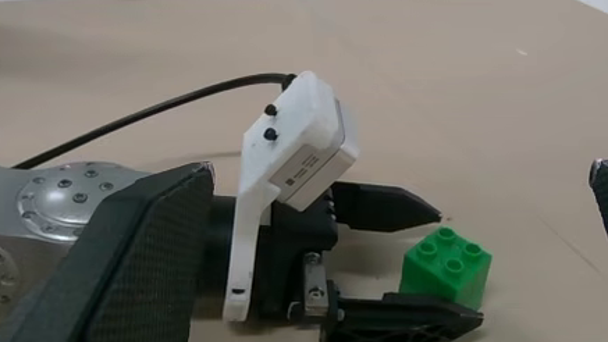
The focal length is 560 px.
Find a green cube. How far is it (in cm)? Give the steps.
Location: (444, 267)
Opposite edges: (404, 256), (487, 274)
Size in the image = sqrt((487 - 404)**2 + (274 - 256)**2) = 85 px
Actual size ~ 4.0 cm
Depth = focal length * actual size / size in the image = 560 * 4.0 / 85 = 26.4 cm
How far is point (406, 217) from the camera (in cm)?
30.2
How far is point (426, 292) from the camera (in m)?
0.25
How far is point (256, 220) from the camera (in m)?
0.21
